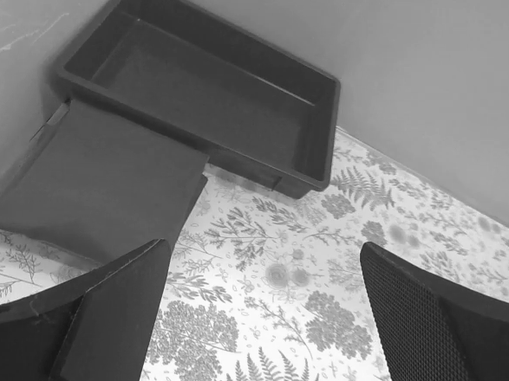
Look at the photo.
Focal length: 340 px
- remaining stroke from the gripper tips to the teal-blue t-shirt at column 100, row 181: 21.9 cm
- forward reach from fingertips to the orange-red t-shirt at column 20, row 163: 23.7 cm
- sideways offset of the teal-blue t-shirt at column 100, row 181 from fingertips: 21.2 cm left
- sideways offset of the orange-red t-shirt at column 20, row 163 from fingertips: 31.6 cm left
